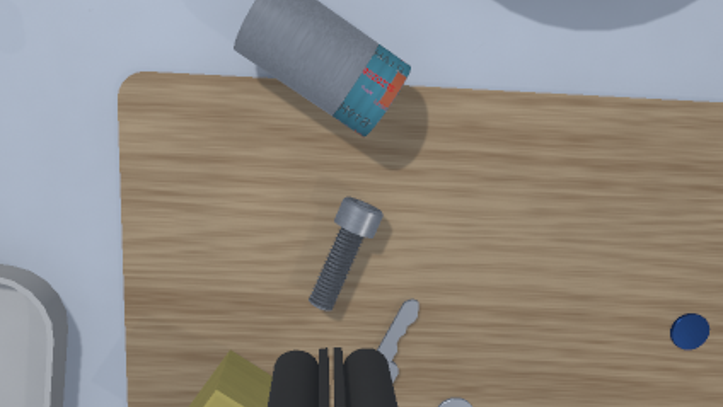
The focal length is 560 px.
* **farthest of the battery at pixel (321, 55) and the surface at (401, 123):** The surface at (401, 123).
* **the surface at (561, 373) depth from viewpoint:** 27.1 cm.
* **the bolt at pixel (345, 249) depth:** 23.6 cm.
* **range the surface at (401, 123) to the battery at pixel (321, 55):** 5.4 cm.
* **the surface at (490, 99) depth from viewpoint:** 24.5 cm.
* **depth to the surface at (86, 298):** 24.8 cm.
